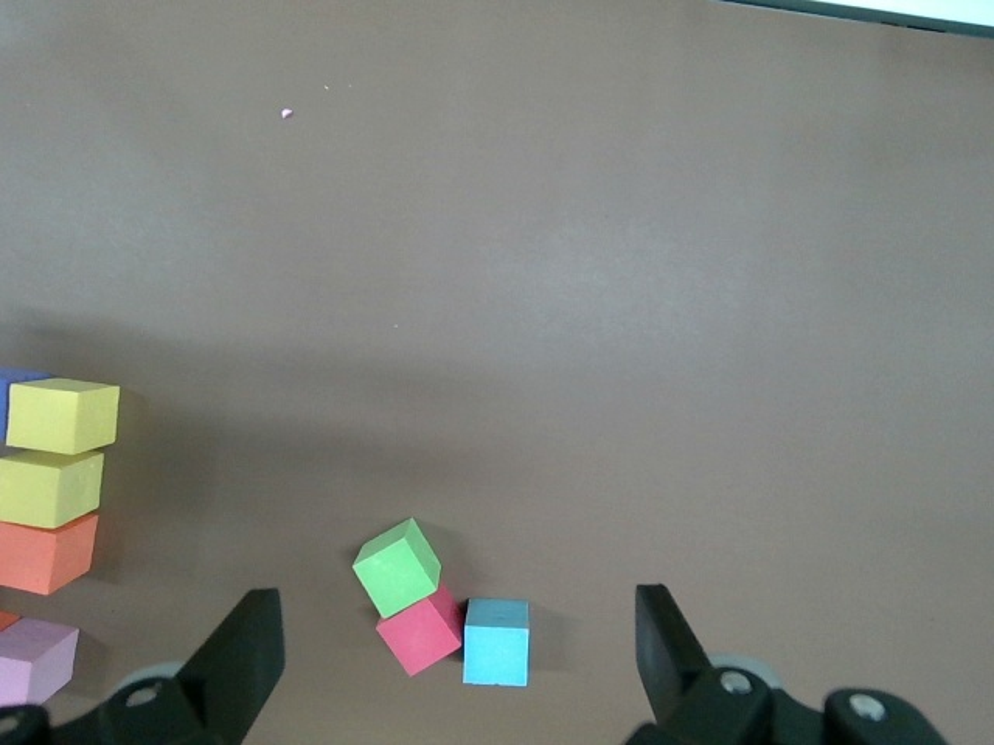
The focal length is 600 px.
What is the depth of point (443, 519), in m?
0.616
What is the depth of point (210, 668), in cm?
11.3
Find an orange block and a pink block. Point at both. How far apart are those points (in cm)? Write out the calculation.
Orange block: pixel (42, 559), depth ~ 56.7 cm
Pink block: pixel (423, 635), depth ~ 56.9 cm
Offset across the image ~ 37.0 cm
Depth offset = 56.9 - 56.7 = 0.2 cm
Distance = sqrt(offset across the image**2 + depth offset**2) = sqrt(37.0**2 + 0.2**2) = 37.0 cm
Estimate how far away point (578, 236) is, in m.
0.590
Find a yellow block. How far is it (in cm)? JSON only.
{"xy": [59, 415], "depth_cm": 54.9}
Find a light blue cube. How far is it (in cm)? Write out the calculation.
Location: (494, 640)
Opposite edges: (465, 642), (528, 642)
Apparent span = 528 - 465 = 63 px
Physical span ~ 6.1 cm
Depth = focal length * physical span / apparent span = 600 * 6.1 / 63 = 58.1 cm
